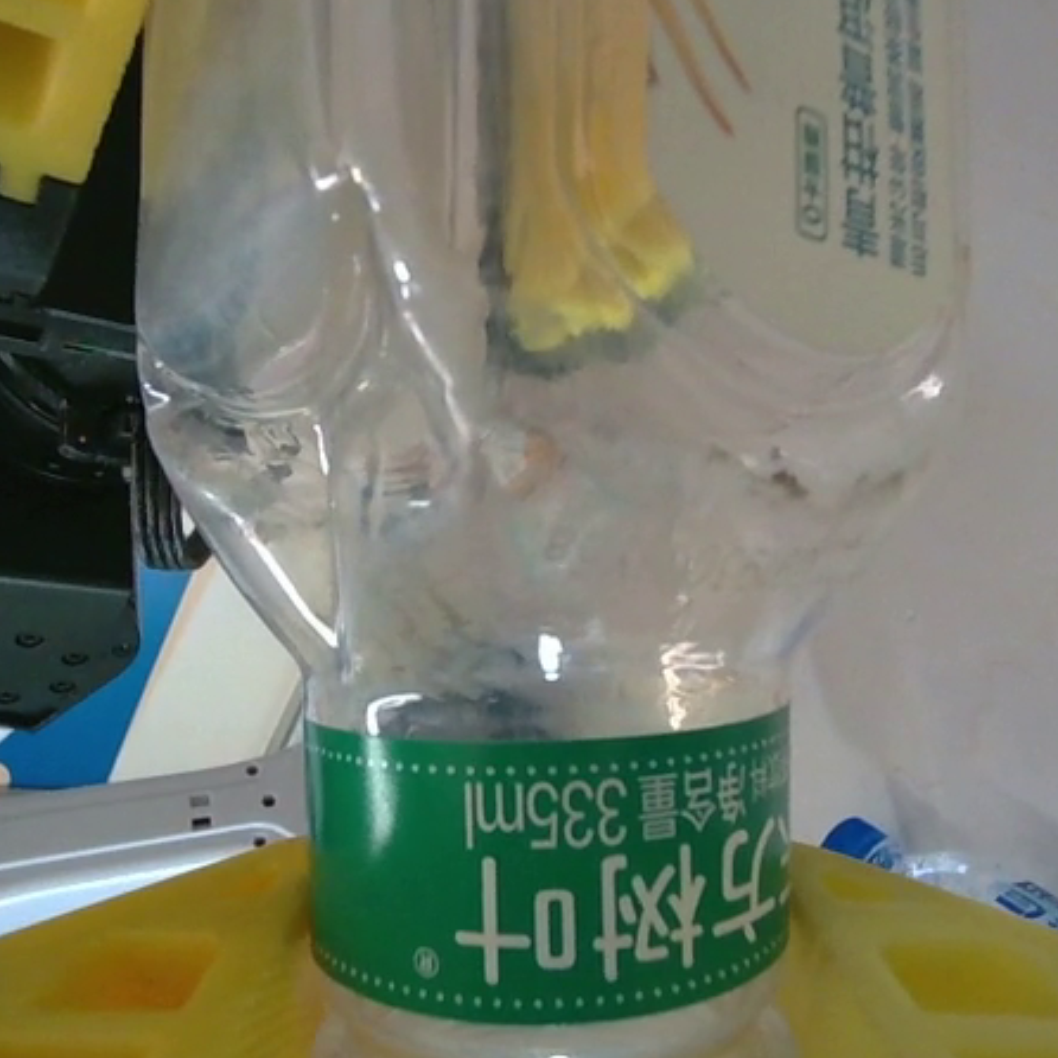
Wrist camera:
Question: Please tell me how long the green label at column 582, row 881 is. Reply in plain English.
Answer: around 1.6 inches

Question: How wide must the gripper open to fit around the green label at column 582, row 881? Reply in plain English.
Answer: Just about 0.8 inches.

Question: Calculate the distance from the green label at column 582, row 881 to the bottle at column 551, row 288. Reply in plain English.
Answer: About 1.9 inches apart.

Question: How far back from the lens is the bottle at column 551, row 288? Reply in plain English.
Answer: 3.0 inches, roughly.

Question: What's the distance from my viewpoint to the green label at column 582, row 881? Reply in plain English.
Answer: I'd say 2.8 inches.

